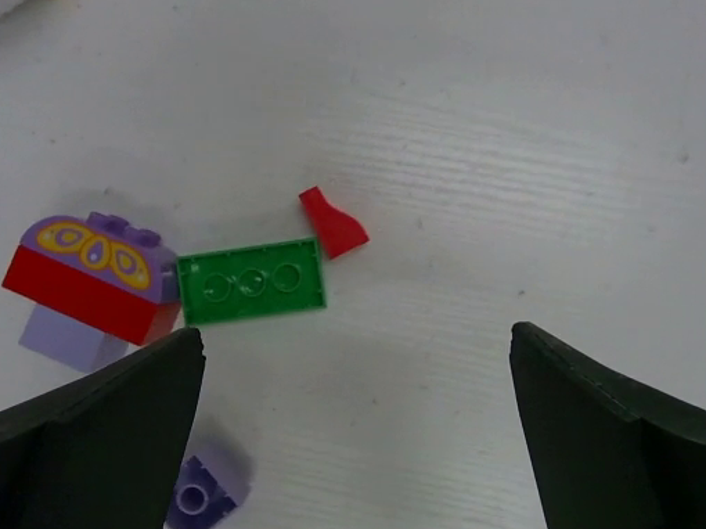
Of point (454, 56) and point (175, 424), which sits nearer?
point (175, 424)

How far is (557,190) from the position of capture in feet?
0.819

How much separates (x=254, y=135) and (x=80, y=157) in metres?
0.082

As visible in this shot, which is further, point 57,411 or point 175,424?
point 175,424

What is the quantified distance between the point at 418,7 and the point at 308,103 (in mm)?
68

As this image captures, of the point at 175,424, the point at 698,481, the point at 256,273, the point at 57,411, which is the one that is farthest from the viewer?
the point at 256,273

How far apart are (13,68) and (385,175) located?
0.181m

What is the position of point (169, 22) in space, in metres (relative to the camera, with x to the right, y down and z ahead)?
(-0.085, -0.112, 0.256)

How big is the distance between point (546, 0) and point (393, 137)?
0.314 feet

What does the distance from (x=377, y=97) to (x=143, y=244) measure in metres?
0.122

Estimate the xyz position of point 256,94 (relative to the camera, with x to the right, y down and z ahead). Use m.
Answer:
(-0.044, -0.078, 0.255)

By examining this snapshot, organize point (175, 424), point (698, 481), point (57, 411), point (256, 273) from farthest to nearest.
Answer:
point (256, 273) → point (175, 424) → point (57, 411) → point (698, 481)

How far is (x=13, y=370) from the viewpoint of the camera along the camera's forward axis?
10.23 inches

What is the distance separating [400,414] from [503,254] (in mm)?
88

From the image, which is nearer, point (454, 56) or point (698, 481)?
point (698, 481)

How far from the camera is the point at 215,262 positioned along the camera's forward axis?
246 millimetres

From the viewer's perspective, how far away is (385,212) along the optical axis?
253 mm

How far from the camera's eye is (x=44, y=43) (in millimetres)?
258

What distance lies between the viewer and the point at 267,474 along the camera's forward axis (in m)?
0.255

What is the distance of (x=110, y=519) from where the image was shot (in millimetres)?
98

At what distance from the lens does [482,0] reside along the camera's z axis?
251mm

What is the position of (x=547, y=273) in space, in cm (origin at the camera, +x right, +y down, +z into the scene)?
(9.0, 0.4, 25.0)

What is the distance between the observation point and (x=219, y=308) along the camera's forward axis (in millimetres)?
246
